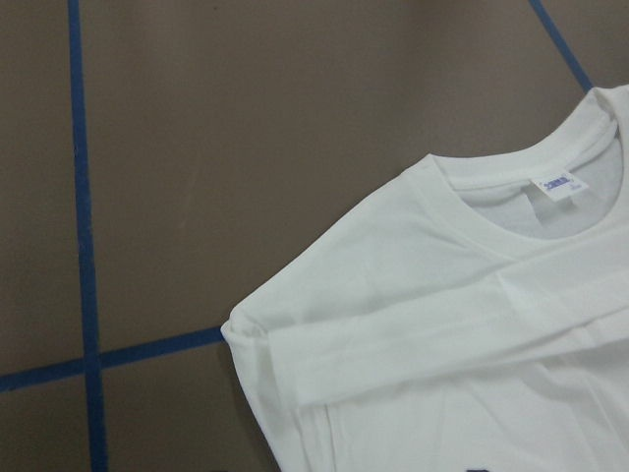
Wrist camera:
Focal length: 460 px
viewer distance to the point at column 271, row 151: 0.34 meters
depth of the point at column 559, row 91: 0.36 meters
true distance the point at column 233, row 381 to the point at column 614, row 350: 0.24 meters
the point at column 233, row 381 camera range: 0.27 meters
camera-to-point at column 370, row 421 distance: 0.26 meters
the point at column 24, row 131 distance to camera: 0.35 meters
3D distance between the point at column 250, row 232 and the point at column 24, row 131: 0.20 meters
